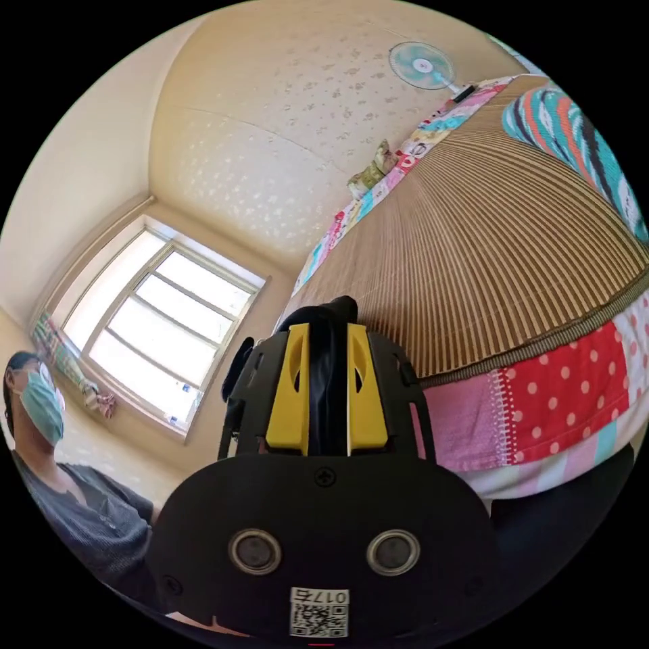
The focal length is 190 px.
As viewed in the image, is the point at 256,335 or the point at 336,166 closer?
the point at 336,166

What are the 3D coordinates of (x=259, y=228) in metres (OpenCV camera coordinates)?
(-0.715, -1.150, 1.939)

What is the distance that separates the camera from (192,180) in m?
1.480

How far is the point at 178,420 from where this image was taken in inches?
54.95

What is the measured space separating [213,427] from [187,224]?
2409 mm

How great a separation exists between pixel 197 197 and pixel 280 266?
1400 mm

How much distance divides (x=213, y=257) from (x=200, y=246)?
227 mm

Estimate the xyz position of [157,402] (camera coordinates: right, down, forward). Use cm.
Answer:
(-161.8, 71.3, 136.4)

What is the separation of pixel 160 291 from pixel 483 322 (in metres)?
2.613

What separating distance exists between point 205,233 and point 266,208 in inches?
36.42

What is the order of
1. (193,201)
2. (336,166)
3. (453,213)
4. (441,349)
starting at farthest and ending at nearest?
(193,201)
(336,166)
(453,213)
(441,349)

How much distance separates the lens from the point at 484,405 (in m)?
0.121

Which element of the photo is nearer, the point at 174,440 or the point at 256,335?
the point at 174,440

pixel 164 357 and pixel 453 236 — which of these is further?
pixel 164 357

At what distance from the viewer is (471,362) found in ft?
0.495

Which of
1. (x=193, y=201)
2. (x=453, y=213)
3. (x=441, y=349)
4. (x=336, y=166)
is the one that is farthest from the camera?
(x=193, y=201)

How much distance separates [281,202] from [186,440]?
2433 mm

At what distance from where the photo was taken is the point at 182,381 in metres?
1.552

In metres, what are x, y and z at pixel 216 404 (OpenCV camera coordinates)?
(-0.992, 0.703, 1.551)

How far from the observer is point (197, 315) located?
185.5 cm

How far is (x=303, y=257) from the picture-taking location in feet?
6.994

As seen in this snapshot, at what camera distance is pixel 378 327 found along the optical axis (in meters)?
0.327

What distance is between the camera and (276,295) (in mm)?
2211
